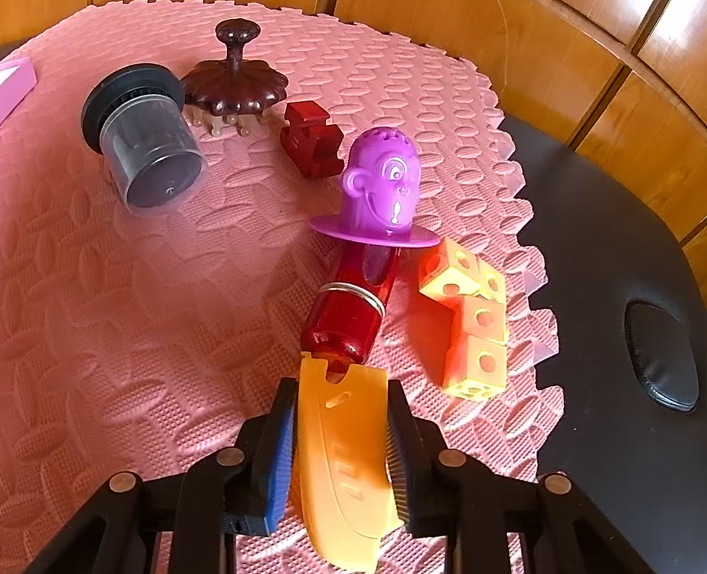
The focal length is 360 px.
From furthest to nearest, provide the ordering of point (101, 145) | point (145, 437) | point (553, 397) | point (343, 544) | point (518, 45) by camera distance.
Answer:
1. point (518, 45)
2. point (553, 397)
3. point (101, 145)
4. point (145, 437)
5. point (343, 544)

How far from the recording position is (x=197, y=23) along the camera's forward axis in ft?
0.923

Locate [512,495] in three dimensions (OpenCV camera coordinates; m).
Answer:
(0.038, 0.048, 0.067)

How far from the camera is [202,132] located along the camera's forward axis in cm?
19.3

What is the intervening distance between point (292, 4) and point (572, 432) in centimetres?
52.2

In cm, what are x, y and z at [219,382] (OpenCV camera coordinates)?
(-5.0, 3.6, 12.4)

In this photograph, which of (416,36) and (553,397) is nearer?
(553,397)

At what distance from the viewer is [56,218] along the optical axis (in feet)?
0.449

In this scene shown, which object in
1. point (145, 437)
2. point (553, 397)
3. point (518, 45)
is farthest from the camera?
point (518, 45)

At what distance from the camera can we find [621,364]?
0.742 feet

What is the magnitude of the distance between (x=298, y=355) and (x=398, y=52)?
350 millimetres

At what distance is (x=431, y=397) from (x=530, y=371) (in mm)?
61

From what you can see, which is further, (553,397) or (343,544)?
(553,397)

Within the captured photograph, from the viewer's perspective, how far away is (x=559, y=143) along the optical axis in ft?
1.273

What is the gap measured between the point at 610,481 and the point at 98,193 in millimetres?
347

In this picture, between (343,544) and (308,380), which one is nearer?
(343,544)

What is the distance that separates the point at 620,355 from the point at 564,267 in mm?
90

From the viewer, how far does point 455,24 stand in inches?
13.49

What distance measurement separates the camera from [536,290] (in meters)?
0.216

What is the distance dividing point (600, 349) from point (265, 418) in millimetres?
252

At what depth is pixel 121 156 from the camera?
0.406 ft

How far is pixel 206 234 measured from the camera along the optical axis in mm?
156

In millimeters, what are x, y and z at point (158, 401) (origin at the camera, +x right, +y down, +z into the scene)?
(-72, 42, 114)
